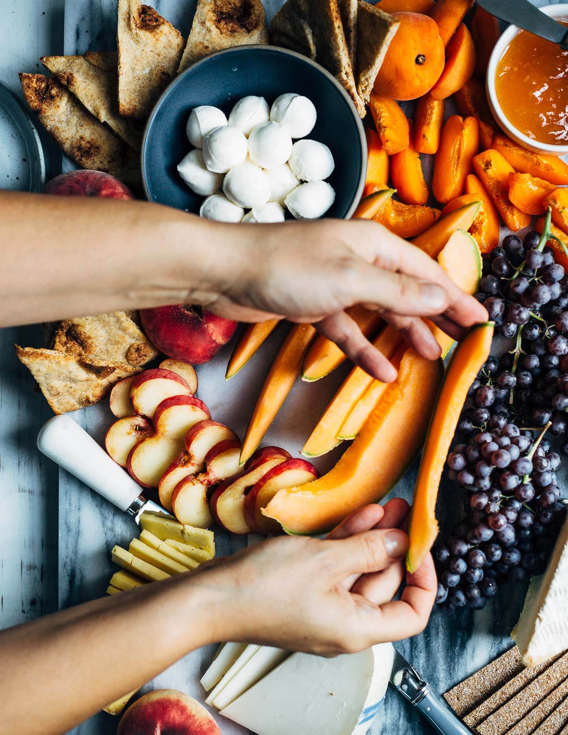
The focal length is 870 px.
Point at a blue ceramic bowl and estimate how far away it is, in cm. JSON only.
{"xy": [229, 90], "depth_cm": 55.1}
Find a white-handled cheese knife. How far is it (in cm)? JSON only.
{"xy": [92, 465], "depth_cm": 55.5}
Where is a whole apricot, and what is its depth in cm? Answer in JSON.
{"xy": [411, 59], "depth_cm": 53.0}
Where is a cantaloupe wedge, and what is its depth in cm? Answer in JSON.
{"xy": [444, 439], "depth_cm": 49.5}
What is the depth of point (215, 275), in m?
0.447
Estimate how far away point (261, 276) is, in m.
0.443
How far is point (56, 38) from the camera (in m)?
0.614
